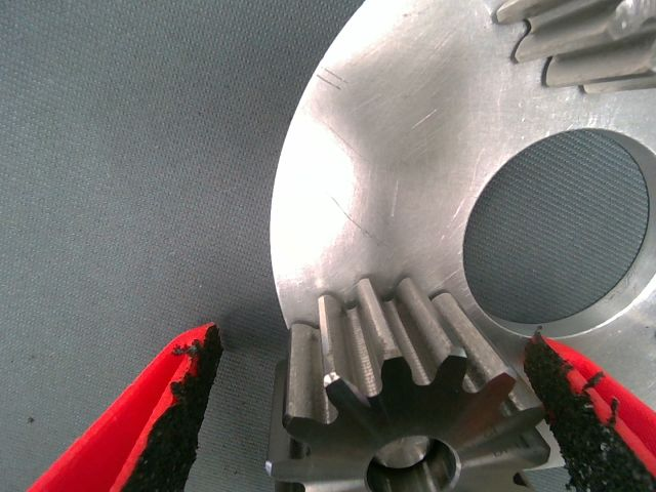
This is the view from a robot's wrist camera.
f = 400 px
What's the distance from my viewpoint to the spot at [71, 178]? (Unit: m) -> The spot at [71, 178] sits about 0.092 m away.
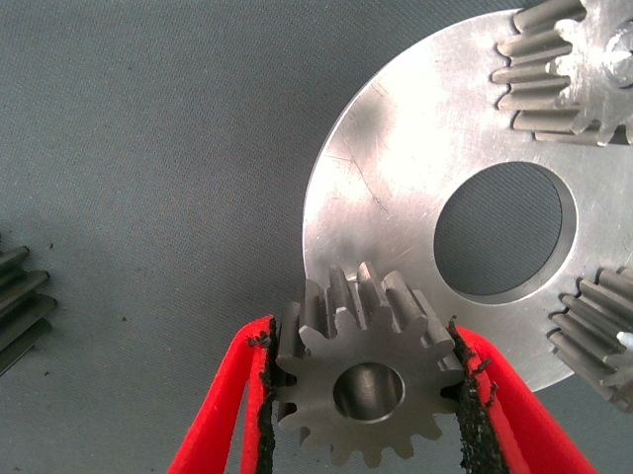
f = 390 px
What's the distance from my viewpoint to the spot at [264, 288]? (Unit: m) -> The spot at [264, 288] sits about 0.141 m away.
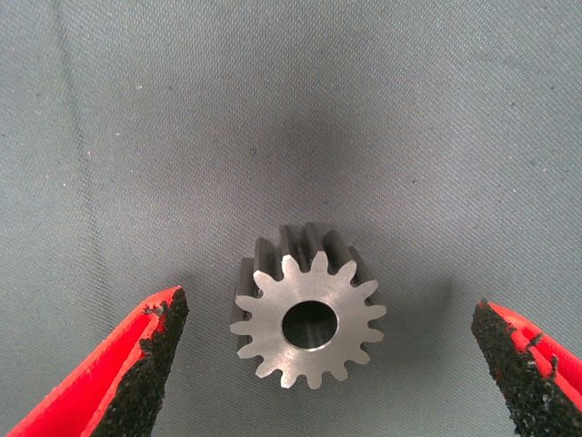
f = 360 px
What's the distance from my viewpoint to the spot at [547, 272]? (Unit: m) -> The spot at [547, 272] sits about 0.129 m away.
